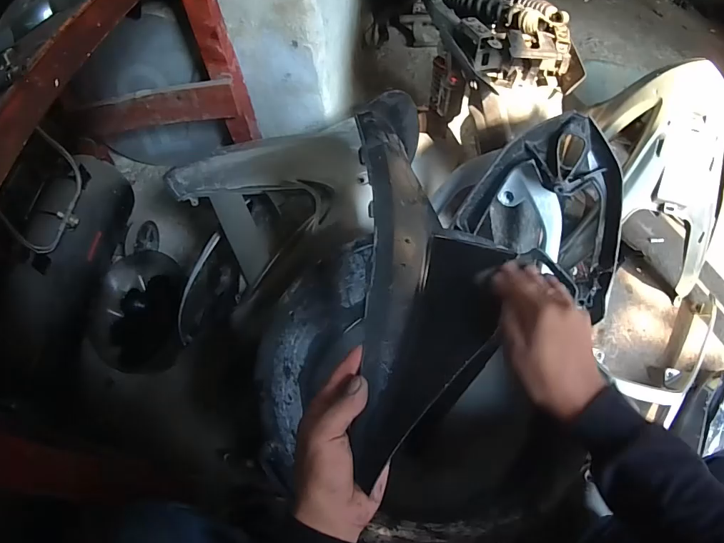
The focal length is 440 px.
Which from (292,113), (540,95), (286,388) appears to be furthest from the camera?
(292,113)

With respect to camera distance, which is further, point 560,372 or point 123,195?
point 123,195

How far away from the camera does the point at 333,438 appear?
301 millimetres

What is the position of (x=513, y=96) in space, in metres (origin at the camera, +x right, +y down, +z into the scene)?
(0.252, -0.302, 0.677)

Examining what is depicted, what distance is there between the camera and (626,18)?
1334 millimetres

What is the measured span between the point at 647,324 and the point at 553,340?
0.69 metres

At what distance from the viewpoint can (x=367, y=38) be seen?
123.6 cm

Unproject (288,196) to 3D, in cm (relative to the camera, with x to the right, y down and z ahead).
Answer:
(-12.6, -12.8, 74.1)

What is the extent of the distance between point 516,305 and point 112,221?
0.81 meters

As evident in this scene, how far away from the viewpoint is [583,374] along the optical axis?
31.8cm

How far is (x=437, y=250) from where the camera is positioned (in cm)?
43.1

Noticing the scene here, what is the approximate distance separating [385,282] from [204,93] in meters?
0.65

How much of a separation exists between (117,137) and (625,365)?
51.81 inches

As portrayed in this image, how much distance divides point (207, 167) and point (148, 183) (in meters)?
0.46

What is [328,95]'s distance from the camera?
0.92 m

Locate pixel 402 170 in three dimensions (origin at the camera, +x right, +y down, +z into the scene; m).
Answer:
(0.044, -0.111, 0.475)

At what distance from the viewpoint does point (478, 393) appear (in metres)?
0.57

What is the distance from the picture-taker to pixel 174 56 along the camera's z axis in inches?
31.41

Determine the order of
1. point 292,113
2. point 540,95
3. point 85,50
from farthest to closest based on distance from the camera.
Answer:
1. point 292,113
2. point 540,95
3. point 85,50

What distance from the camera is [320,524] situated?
27.3cm

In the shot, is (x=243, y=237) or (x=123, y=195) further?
(x=123, y=195)

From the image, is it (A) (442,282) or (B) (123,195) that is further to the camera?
(B) (123,195)

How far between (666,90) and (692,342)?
0.58 m
